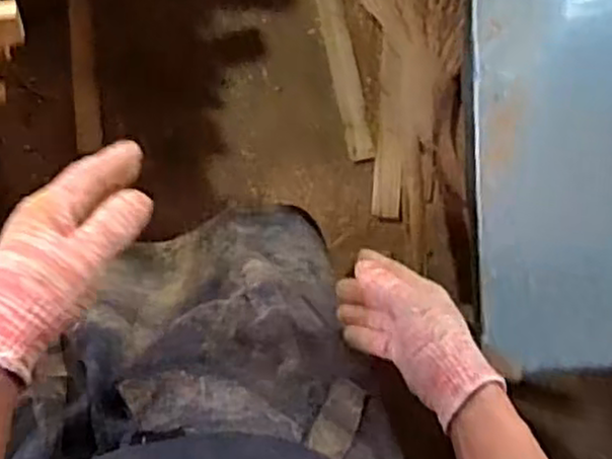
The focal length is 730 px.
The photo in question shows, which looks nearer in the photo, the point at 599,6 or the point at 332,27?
the point at 599,6

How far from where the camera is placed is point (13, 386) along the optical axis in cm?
44.0

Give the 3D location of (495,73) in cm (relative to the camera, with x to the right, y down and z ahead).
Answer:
(20.5, -17.2, 82.7)

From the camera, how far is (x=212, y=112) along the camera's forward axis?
1420 mm

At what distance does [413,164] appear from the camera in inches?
49.01

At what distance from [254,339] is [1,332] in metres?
0.308

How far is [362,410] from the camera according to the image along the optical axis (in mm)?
649

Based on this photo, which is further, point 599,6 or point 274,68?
point 274,68

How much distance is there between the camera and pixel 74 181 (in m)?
0.474

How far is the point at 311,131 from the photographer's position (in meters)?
1.427

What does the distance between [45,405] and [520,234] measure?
1.794 ft

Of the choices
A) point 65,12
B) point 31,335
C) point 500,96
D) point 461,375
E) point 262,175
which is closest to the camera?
point 31,335

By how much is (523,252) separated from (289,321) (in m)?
0.301

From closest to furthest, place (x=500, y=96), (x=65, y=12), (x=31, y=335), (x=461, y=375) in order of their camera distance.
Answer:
(x=31, y=335) → (x=461, y=375) → (x=500, y=96) → (x=65, y=12)

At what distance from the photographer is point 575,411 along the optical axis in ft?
5.556

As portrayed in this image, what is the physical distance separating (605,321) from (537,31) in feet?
1.115

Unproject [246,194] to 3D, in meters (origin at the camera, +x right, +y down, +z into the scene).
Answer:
(-0.118, -0.070, 1.423)

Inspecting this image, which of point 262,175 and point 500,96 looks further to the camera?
point 262,175

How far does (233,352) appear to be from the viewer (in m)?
0.689

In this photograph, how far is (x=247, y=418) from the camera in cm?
55.6

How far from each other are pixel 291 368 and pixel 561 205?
40.3cm

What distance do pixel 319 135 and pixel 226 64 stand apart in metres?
0.230

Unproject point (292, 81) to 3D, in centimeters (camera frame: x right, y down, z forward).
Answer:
(-2.9, -28.7, 140.6)
